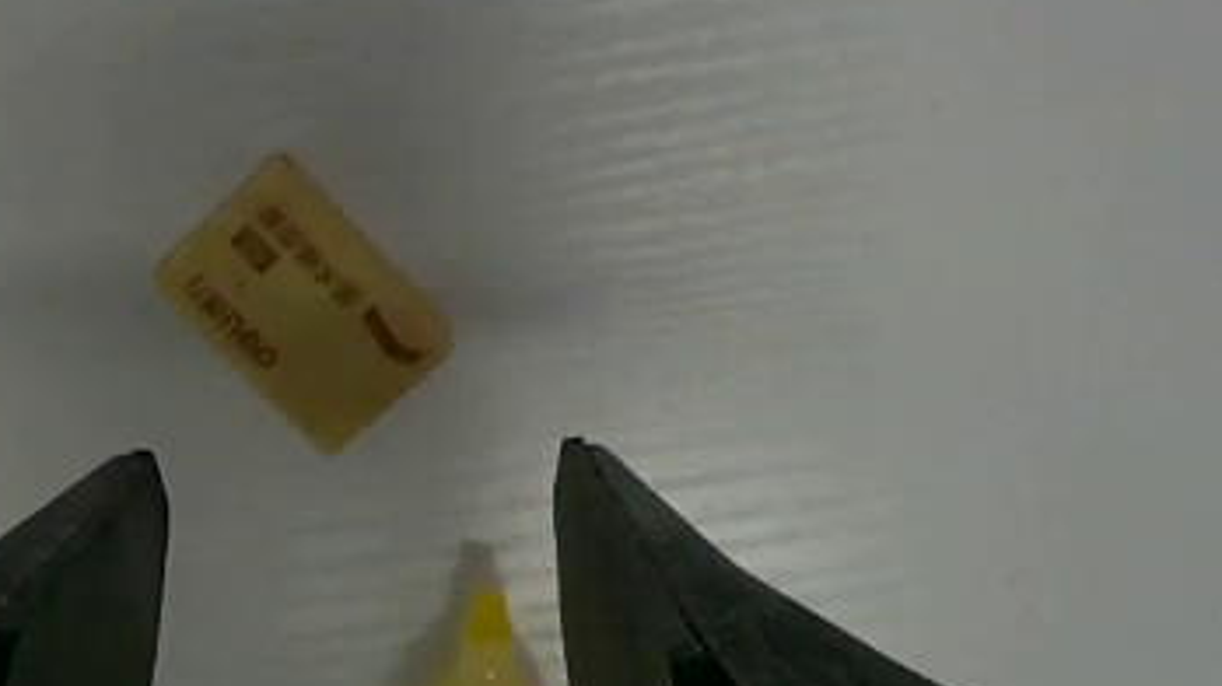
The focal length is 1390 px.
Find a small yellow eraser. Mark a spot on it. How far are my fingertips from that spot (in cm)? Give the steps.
Where the fingertips would meet: pixel (357, 476), depth ≈ 14.9 cm
Small yellow eraser: pixel (278, 278), depth ≈ 18.3 cm
Forward = object depth − fingertip depth = 18.3 − 14.9 = 3.4 cm
Right of the fingertips ≈ -1.2 cm
Down from the fingertips ≈ -2.2 cm
Straight-line distance = √(forward² + right² + down²) = √(3.4² + (-1.2)² + (-2.2)²) = 4.2 cm
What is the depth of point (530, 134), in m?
0.178
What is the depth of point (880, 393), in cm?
18.8
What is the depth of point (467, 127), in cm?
17.8
